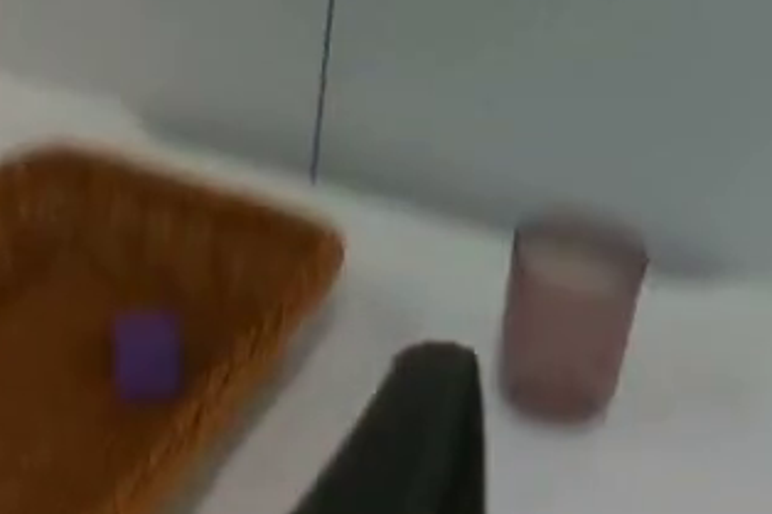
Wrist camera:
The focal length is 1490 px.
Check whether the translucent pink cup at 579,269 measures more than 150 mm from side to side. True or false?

false

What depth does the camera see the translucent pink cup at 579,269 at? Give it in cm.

Somewhere near 79 cm.

